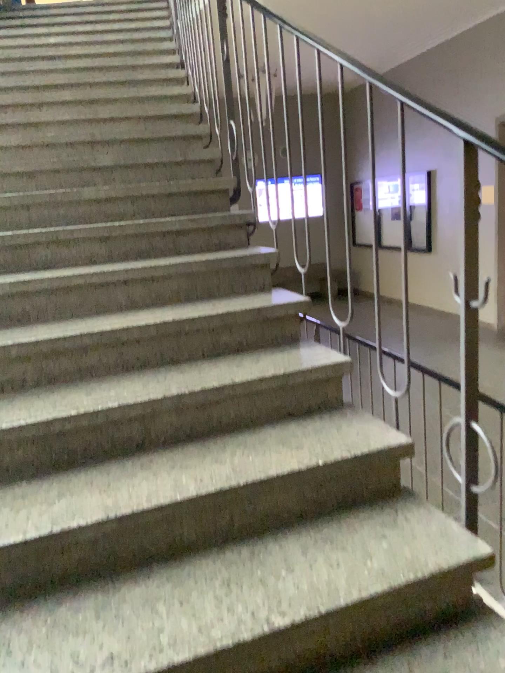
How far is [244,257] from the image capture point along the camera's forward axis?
2199 millimetres

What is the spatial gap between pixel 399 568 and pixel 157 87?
3.56 m

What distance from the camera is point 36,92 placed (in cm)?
369

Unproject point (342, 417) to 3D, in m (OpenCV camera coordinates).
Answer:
(0.29, 0.28, 1.76)

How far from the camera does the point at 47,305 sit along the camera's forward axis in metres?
2.02

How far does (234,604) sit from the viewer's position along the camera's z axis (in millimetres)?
1187

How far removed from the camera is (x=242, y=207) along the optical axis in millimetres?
2523

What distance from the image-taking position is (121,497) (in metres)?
1.37

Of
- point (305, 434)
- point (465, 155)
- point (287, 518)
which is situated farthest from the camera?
point (305, 434)

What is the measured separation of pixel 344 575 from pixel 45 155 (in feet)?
8.70

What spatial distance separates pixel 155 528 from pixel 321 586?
0.40m

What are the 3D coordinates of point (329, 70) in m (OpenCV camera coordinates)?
(0.25, -0.82, 1.76)

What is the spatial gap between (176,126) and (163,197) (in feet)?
2.82

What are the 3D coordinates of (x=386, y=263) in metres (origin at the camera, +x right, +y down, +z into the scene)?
(0.39, -0.19, 1.59)

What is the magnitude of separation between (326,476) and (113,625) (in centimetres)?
60

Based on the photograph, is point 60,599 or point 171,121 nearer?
point 60,599

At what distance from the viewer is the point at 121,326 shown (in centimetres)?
189

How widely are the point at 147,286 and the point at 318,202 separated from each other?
0.71 metres

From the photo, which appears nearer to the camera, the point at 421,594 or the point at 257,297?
the point at 421,594

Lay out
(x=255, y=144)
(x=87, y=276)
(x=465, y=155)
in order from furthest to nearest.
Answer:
(x=255, y=144)
(x=87, y=276)
(x=465, y=155)

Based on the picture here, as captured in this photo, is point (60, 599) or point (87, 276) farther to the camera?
point (87, 276)

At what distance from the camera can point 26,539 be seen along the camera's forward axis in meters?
1.22

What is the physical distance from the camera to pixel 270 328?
1.95 metres
